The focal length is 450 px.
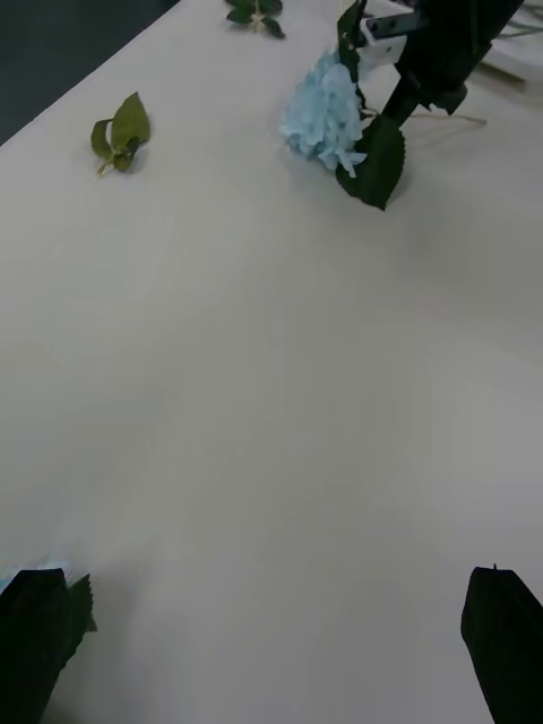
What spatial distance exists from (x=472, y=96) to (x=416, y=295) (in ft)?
1.310

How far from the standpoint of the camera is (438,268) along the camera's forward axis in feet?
1.638

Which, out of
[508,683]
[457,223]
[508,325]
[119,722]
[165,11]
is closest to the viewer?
[508,683]

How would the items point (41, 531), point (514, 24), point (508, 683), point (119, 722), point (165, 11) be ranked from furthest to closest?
point (514, 24) → point (165, 11) → point (41, 531) → point (119, 722) → point (508, 683)

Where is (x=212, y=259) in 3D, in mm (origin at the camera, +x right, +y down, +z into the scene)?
(-59, -107, 463)

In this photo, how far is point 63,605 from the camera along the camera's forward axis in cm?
9.7

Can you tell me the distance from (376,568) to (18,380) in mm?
338

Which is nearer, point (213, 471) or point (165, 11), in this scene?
point (213, 471)

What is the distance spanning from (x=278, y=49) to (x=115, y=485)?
0.646m

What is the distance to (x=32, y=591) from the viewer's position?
0.290 ft

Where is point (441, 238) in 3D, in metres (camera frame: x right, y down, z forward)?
(0.204, -0.147, 0.521)

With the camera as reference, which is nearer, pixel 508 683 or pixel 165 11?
pixel 508 683

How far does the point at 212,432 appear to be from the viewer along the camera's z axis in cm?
38.4

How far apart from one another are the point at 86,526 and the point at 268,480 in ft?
0.481

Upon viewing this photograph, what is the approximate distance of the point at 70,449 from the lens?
0.362 meters

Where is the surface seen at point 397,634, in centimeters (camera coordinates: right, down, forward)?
(9.8, 20.8, 33.5)

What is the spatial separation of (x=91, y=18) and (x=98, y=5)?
0.123ft

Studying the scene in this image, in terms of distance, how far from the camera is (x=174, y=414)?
38.7cm

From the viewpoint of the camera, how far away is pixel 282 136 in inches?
22.10

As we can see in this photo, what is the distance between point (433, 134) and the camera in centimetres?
60.6

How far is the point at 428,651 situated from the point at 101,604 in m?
0.246

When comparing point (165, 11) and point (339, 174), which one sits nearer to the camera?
point (339, 174)

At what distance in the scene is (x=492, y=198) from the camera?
0.565 metres
